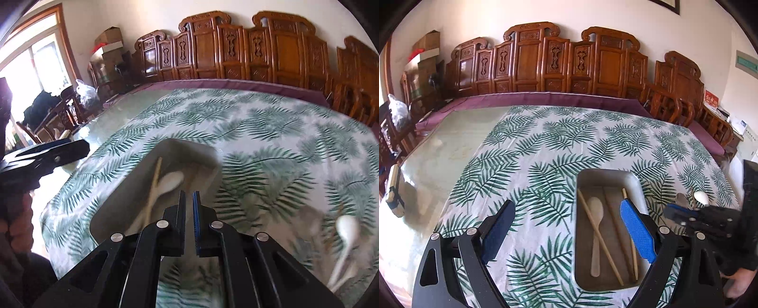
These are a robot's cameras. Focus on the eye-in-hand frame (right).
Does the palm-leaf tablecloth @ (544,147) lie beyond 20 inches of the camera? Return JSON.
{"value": false}
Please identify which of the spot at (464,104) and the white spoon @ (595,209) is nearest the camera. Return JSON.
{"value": "white spoon @ (595,209)"}
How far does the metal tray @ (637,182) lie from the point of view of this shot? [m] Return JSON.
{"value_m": 0.250}
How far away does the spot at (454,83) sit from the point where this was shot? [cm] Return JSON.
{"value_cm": 104.7}
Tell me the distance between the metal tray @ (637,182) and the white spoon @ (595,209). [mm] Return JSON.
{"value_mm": 93}
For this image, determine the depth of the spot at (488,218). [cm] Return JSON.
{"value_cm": 8.1}
